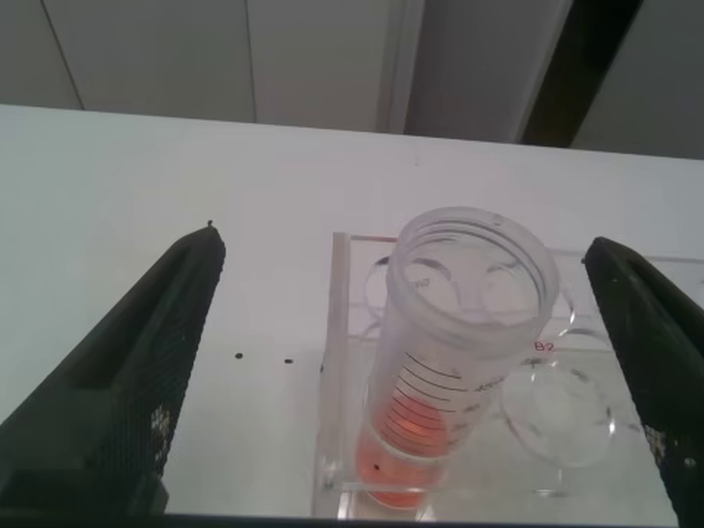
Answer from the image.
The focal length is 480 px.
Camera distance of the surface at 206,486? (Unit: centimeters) 16.4 centimeters
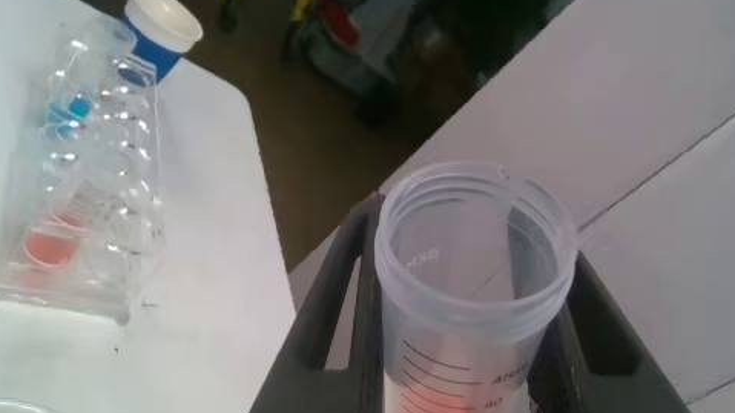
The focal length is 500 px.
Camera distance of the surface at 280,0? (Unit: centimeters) 401.1 centimeters
